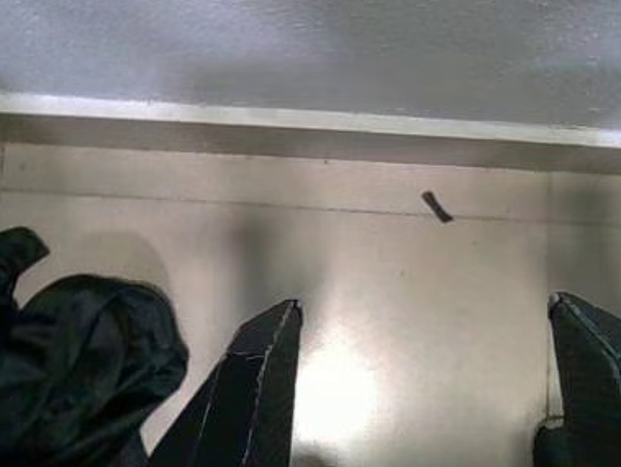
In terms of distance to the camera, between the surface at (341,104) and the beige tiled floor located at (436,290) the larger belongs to the beige tiled floor located at (436,290).
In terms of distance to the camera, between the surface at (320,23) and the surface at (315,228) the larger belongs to the surface at (315,228).
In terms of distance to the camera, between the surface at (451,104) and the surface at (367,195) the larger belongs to the surface at (367,195).
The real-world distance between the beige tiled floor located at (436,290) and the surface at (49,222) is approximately 40 cm.
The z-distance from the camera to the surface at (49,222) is 70 cm.
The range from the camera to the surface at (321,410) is 67 cm.
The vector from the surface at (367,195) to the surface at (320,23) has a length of 29 cm.
